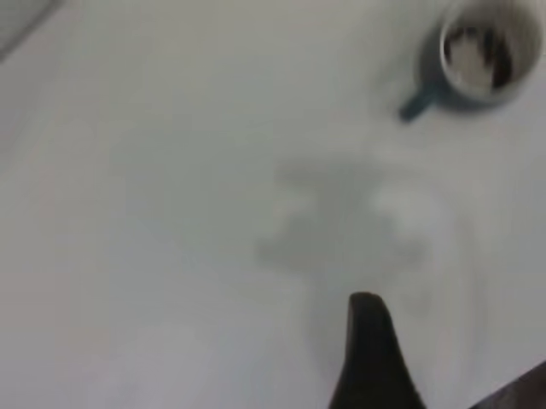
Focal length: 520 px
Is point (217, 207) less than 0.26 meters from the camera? No
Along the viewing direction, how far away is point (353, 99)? 53.2 centimeters.
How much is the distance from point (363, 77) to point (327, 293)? roughly 22.6 centimeters
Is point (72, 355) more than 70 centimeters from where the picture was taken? No
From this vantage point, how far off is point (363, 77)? About 52.9 centimeters from the camera.
